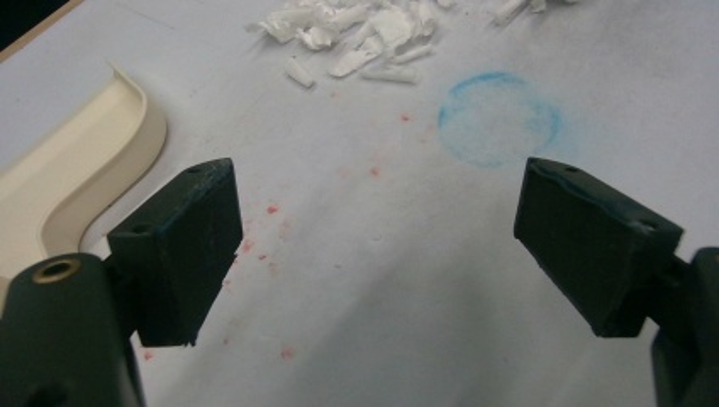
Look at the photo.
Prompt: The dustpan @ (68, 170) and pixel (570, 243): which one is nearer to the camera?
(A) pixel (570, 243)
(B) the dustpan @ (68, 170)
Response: (A) pixel (570, 243)

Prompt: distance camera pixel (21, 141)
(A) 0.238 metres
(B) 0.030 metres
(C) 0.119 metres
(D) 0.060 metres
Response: (A) 0.238 metres

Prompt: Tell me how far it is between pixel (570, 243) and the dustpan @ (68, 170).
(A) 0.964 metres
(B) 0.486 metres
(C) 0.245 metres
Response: (C) 0.245 metres

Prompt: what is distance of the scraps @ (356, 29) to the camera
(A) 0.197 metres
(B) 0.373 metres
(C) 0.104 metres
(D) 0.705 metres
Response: (A) 0.197 metres

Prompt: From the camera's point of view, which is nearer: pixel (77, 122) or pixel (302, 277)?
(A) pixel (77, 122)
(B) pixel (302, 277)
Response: (B) pixel (302, 277)

